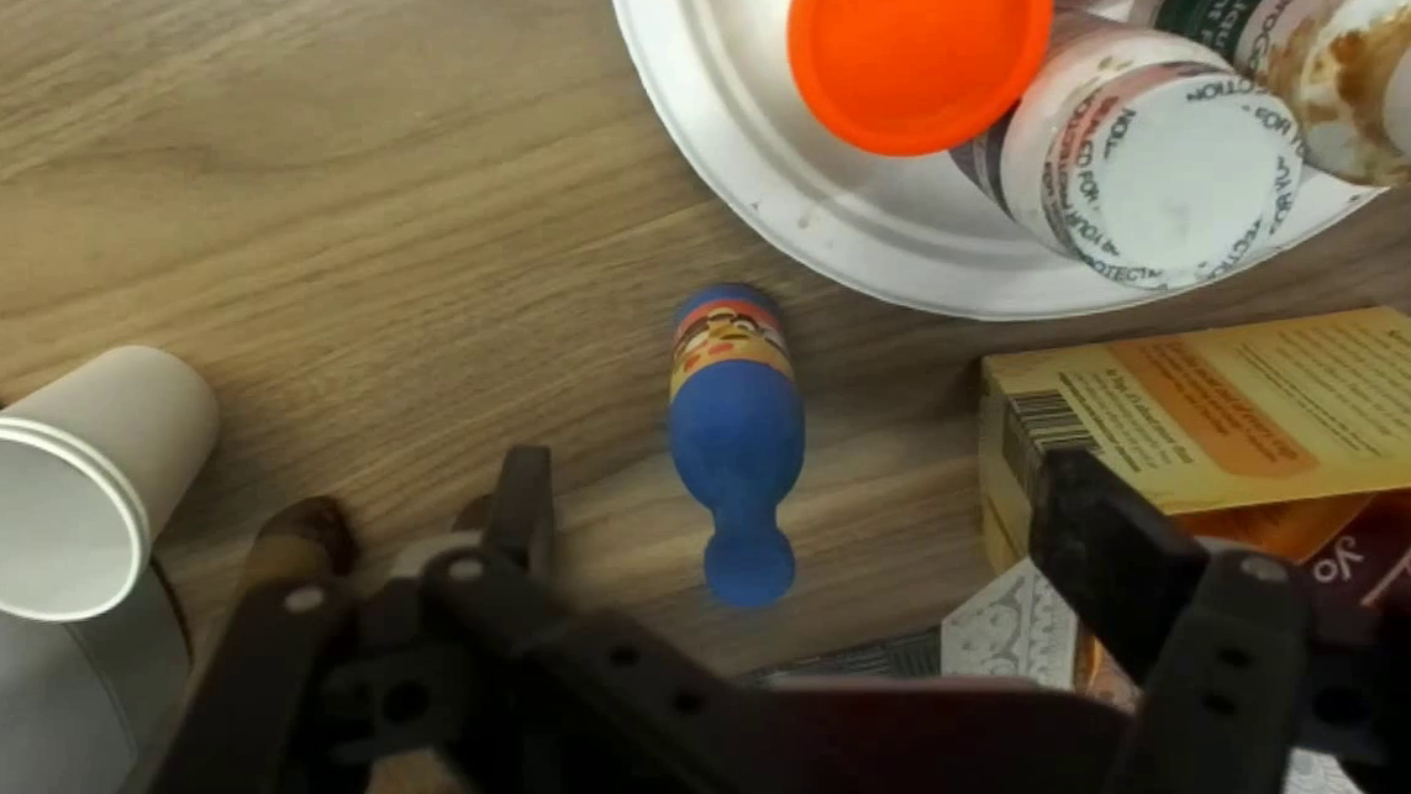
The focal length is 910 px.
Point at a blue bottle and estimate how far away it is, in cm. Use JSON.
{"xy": [738, 437], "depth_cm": 19.7}
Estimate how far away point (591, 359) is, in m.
0.277
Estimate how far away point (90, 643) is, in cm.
28.3
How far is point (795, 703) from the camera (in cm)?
9.2
